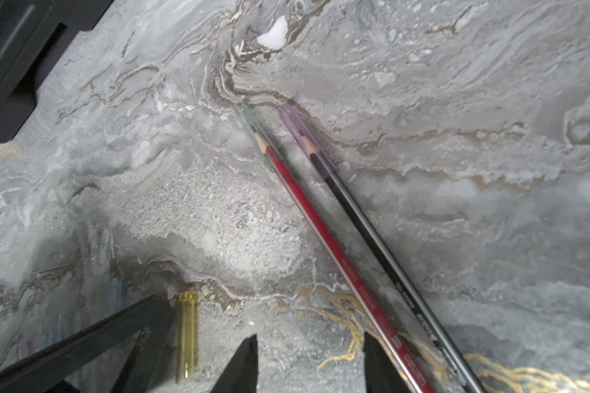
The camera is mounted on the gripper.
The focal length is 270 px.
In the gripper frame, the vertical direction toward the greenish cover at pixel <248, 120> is up.
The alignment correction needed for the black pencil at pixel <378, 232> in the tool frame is 3 centimetres right and 2 centimetres up.
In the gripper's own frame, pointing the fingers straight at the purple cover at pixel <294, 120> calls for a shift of 1 centimetre left and 6 centimetres up.
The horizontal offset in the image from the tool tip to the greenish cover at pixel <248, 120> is 4 centimetres left.
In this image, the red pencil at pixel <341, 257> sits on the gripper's right.
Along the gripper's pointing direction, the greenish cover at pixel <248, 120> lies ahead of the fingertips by 10 centimetres.
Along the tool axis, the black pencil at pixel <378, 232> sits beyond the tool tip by 5 centimetres.
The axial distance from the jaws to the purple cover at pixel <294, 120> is 9 centimetres.
